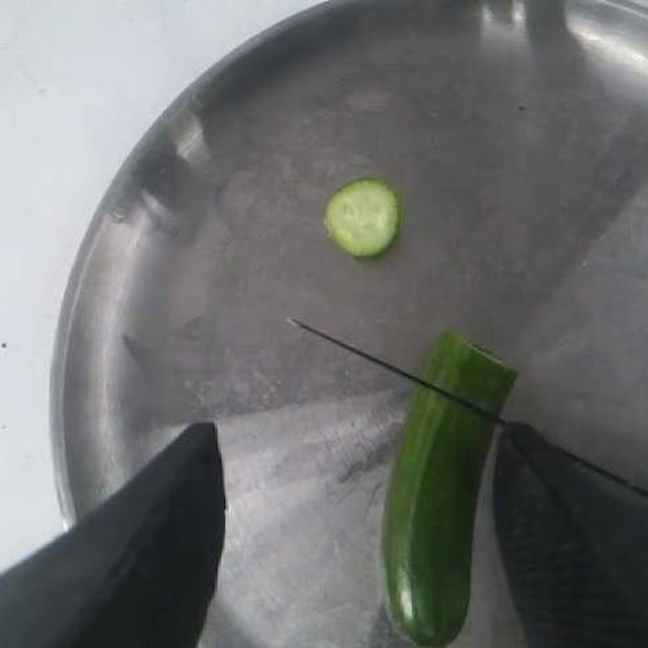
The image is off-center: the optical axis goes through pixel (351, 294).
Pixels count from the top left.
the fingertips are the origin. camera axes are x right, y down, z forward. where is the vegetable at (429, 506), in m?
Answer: [0.018, 0.023, 0.052]
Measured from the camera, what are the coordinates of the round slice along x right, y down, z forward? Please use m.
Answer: [0.003, -0.024, 0.208]
